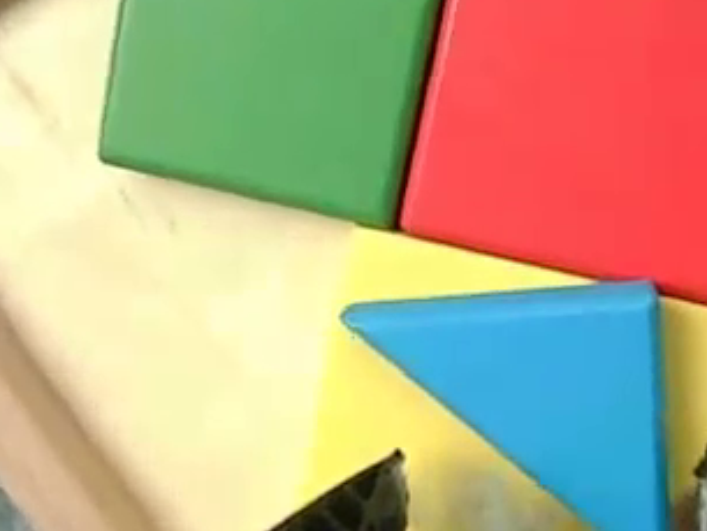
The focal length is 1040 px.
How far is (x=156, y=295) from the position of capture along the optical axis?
13.5 cm

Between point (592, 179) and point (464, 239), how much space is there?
0.016 m

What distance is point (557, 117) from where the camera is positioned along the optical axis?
0.376 feet

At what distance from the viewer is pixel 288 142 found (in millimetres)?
121

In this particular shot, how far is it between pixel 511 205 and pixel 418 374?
0.022 meters

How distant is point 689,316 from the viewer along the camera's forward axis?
11.5 cm

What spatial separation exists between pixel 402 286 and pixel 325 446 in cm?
2.4

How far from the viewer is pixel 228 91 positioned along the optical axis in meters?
0.121

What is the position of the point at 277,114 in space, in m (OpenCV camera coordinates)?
(-0.008, -0.017, 0.120)

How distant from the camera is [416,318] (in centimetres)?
11.8

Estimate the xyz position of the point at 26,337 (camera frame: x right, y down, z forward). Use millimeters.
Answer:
(-41, 9, 138)

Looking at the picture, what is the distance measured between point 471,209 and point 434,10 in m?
0.022

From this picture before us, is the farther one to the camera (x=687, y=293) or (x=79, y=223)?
(x=79, y=223)

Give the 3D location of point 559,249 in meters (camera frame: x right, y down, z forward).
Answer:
(0.023, -0.002, 0.117)

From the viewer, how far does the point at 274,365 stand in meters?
0.133

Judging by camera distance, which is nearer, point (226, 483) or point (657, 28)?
point (657, 28)

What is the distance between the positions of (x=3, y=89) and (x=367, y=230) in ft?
0.160

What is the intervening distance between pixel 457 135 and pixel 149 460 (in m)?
0.059

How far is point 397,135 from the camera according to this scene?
0.387 ft

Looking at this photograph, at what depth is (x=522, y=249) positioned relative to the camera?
0.386ft
